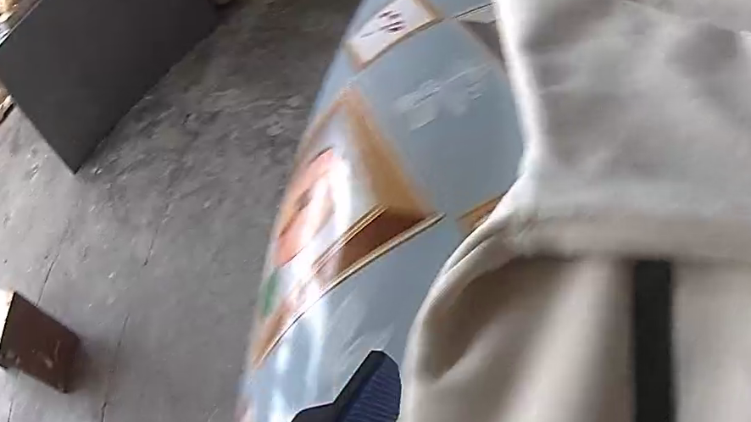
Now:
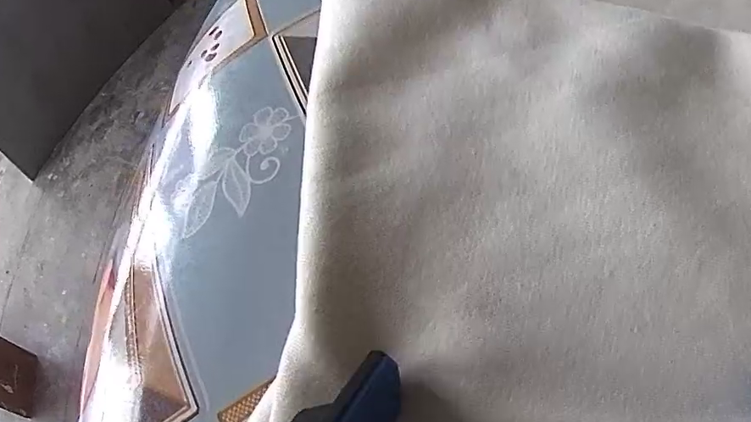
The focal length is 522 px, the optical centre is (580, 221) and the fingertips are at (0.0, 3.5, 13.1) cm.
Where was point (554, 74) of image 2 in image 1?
[651, 45]
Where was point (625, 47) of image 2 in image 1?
[687, 35]
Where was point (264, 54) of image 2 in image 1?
[447, 30]
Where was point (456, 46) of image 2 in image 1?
[594, 26]
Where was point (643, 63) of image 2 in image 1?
[698, 43]
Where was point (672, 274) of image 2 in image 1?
[723, 139]
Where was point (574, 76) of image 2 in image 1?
[662, 47]
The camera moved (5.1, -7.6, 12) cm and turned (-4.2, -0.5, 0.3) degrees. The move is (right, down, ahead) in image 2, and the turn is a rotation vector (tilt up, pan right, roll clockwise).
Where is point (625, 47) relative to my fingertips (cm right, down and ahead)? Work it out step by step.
Same point in image 1: (687, 35)
Lens distortion: too large to triangulate
Depth by eye ~ 16.4 cm
Right of the camera ~ 1.5 cm
Down from the camera ~ -5.7 cm
Offset = (right, down, depth) - fingertips = (1.5, -5.7, 16.4) - (0.0, 3.5, 13.1) = (1.5, -9.2, 3.3) cm
Between the fingers? no
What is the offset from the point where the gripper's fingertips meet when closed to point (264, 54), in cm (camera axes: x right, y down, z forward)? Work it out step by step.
Same point in image 1: (447, 30)
Lens distortion: too large to triangulate
Depth by eye ~ 18.6 cm
Right of the camera ~ -13.6 cm
Down from the camera ~ -7.2 cm
Offset = (right, down, depth) - fingertips = (-13.6, -7.2, 18.6) - (0.0, 3.5, 13.1) = (-13.6, -10.7, 5.5) cm
Between the fingers? no
